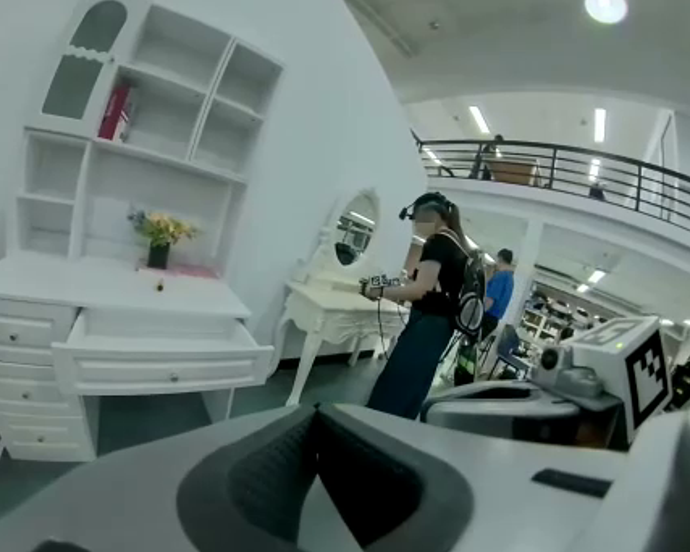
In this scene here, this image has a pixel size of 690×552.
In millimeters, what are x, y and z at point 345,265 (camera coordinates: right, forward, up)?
(1, 2001, 87)

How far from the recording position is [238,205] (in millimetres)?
1128

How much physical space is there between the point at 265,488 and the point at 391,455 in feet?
0.138

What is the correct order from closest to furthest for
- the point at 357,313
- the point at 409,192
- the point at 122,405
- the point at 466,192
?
the point at 122,405
the point at 357,313
the point at 409,192
the point at 466,192

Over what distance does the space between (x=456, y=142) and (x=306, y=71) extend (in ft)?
14.292

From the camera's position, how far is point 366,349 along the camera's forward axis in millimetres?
2595

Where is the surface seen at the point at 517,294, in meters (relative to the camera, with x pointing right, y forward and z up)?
(2.705, 3.460, -0.258)

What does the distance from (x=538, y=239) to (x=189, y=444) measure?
453.4 centimetres

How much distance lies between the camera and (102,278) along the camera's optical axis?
0.659 metres

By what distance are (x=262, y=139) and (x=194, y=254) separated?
2.351 ft

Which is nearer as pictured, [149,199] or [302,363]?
[149,199]

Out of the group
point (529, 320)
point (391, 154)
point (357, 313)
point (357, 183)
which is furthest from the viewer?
point (529, 320)

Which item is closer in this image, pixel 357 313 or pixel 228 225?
pixel 228 225

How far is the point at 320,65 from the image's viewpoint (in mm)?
1363

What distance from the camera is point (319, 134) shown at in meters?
1.529

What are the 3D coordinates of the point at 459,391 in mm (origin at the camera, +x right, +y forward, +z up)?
(77, 146, -75)

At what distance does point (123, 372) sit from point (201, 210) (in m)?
0.984

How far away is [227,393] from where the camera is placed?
95.8 cm

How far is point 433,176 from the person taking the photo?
488.1cm

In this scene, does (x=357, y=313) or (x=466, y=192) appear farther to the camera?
(x=466, y=192)

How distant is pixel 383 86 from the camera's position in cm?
179.1

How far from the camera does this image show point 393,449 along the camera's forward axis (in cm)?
6.6

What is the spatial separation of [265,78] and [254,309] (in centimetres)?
141.3
